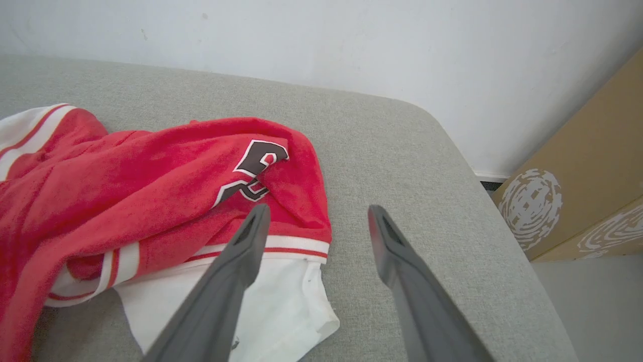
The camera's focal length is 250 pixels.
1. Which is at a greater distance from the camera, the spot at x=122, y=97 or the spot at x=569, y=56?
the spot at x=569, y=56
2. how far away is the spot at x=344, y=69 from the camera in this shot
539 mm
3. How far back from the lens is the spot at x=590, y=114?
529 mm
4. Can you tell how far the spot at x=472, y=34 is from the camera?
487 mm
5. What's the z-distance of the spot at x=491, y=60 from the camera?
523 mm
6. How far away does the spot at x=356, y=106 sit from the point where this was shot?
396 mm
7. Please compute the straight-line distance between the spot at x=491, y=60 and the spot at x=356, y=106.
367 mm
